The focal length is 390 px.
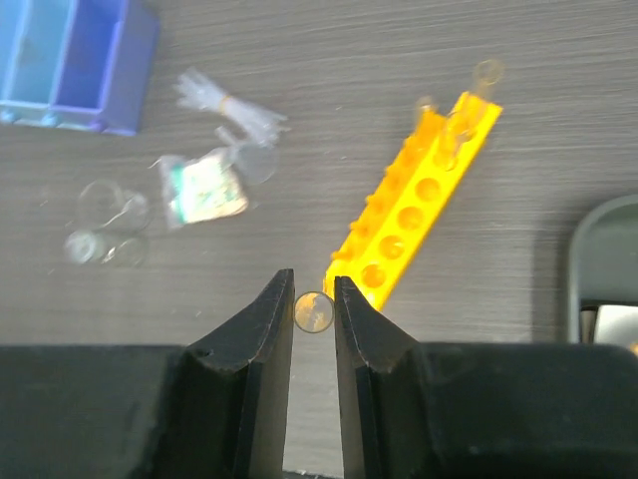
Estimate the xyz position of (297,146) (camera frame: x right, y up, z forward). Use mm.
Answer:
(-29, 116, 489)

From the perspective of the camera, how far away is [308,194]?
48.0 centimetres

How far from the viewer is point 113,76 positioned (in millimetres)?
478

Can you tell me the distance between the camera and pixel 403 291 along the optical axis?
0.444m

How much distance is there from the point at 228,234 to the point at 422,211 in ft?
0.823

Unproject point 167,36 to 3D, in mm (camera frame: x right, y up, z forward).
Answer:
(-216, 287, 548)

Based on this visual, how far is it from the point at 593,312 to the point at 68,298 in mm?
636

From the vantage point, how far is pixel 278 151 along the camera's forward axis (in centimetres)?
49.4

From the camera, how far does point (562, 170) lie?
0.423m

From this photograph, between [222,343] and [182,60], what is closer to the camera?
[222,343]

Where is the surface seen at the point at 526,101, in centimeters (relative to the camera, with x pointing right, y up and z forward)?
(23.4, 15.6, 43.8)

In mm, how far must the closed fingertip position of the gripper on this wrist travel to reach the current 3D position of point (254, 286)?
343

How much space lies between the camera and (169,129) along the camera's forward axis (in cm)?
53.0

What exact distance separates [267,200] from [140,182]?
187mm

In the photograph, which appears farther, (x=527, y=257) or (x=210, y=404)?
(x=527, y=257)

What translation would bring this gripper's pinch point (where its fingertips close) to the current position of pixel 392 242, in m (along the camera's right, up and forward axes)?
(0.070, 0.014, 0.216)

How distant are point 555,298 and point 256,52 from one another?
46.9 cm

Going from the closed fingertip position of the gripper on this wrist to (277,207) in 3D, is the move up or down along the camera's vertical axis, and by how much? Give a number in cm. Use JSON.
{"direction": "up", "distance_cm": 5.8}

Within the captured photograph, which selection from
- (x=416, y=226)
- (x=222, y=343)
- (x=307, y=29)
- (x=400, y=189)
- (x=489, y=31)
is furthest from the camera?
(x=307, y=29)

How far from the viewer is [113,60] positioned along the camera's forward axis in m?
0.475

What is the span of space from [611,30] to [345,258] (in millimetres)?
388

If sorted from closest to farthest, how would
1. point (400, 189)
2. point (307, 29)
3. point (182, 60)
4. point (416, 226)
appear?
point (416, 226) → point (400, 189) → point (307, 29) → point (182, 60)

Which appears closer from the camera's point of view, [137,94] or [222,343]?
[222,343]

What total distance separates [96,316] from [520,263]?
0.536m

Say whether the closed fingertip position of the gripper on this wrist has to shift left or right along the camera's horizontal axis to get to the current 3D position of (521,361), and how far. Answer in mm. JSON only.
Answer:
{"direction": "right", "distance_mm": 21}

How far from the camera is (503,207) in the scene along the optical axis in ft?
1.416

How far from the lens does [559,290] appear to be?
1.349 ft
